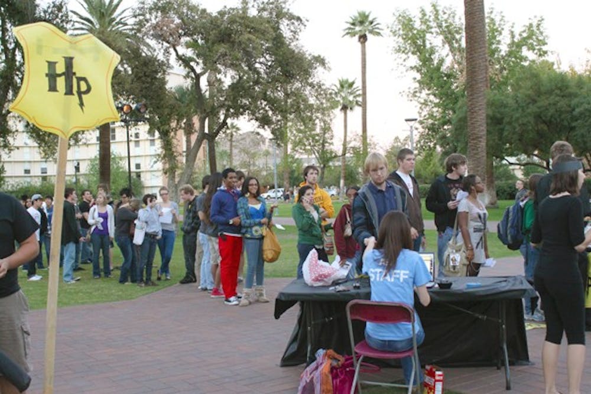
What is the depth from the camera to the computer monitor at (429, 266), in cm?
552.0
